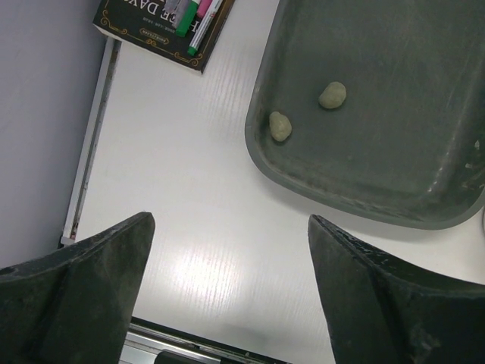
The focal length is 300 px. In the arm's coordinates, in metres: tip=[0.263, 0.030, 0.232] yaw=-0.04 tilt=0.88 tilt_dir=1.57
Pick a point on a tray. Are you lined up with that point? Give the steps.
Tray: at (395, 157)
Going straight down, the gripper lands at: (256, 201)
Offset right in the image ~ 0.167 m
Offset up in the image ~ 0.053 m
Image right, in the arm's axes = (cos(yaw), sin(yaw)) = (cos(-0.04), sin(-0.04)) = (0.999, -0.040)
Image up, in the arm's axes = (-sin(yaw), cos(yaw)) = (0.040, 0.999)
Move = offset right * image right + offset up * image up = 0.167 * (0.999, -0.040) + 0.053 * (0.040, 0.999) = (0.169, 0.046) m
Target = tip + move = (0.263, 0.030) + (0.169, 0.046) = (0.432, 0.076) m
Length of the move = sqrt(0.169**2 + 0.046**2) = 0.175 m
Lined up (within 0.02 m)? 0.175 >= 0.02, so no
